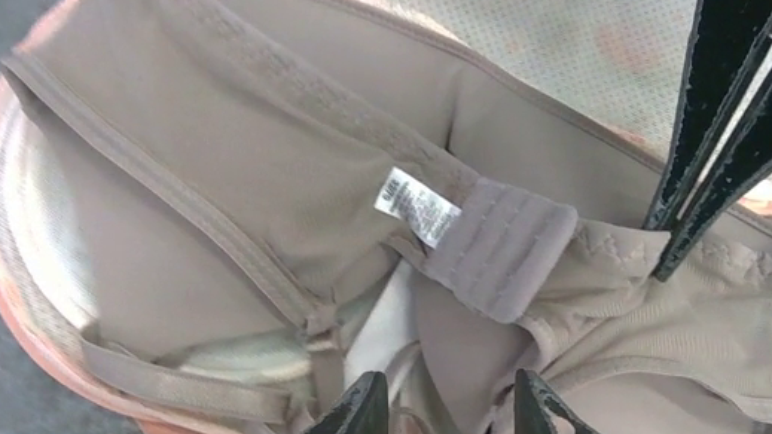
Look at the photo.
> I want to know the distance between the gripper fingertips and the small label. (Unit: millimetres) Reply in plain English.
The gap from the gripper tips to the small label is around 81 mm.
